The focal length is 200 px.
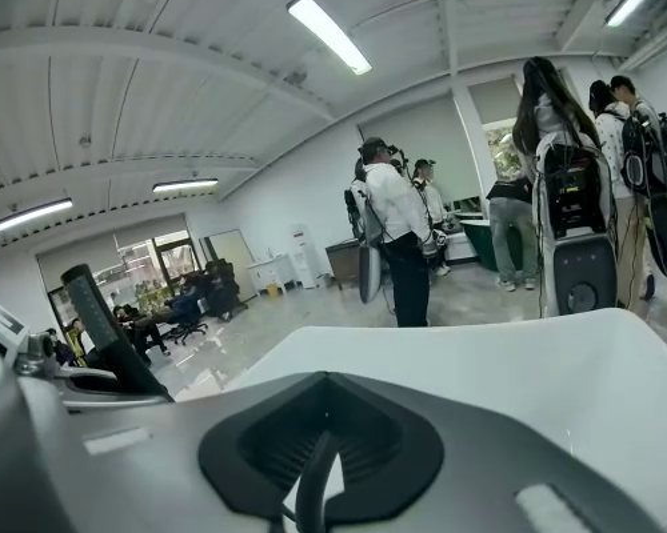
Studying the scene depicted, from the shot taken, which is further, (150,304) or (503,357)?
(150,304)

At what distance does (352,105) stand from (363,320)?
120.00 inches

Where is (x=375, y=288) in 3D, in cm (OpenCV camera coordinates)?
(28.6, 14.8, 135.8)

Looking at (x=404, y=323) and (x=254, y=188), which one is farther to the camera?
(x=254, y=188)

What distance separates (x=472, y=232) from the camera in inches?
88.33

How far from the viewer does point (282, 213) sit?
4.008 metres

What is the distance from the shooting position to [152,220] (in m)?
3.630

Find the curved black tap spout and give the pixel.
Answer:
(315, 485)

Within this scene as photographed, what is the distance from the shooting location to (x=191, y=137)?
2.176 m

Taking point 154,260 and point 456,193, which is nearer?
point 456,193

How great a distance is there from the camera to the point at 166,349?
260.4 centimetres

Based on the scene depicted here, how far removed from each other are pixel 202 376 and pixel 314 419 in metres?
2.506

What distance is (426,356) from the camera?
2.078ft

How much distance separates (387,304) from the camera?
227.4 cm

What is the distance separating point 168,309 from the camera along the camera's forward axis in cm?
287.0

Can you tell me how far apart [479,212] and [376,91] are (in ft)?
7.790

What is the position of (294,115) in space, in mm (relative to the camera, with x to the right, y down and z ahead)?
(-576, -2286, 2653)

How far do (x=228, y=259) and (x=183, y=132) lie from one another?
9.573 ft
